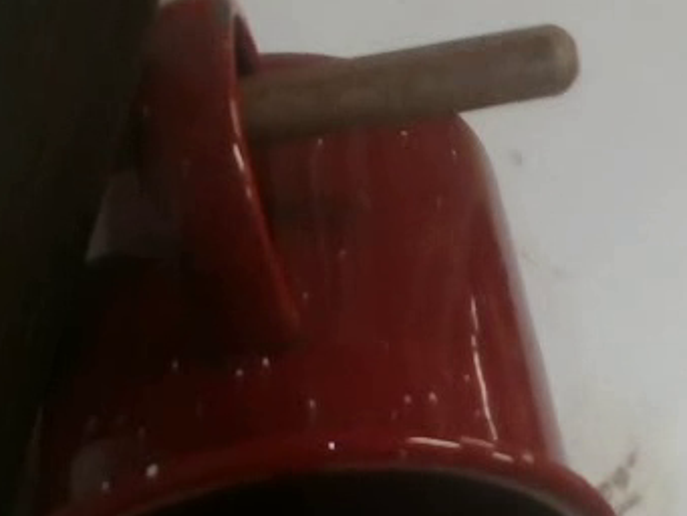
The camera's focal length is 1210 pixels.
Q1. I want to know how far point [526, 390] is from the camera. Use cm. Digits only.
A1. 17.8

Q2. Find the depth of point [655, 426]. Use cm. Digits only.
A2. 35.6

Q3. Range to point [565, 315], in cm? Digits only.
A3. 37.1

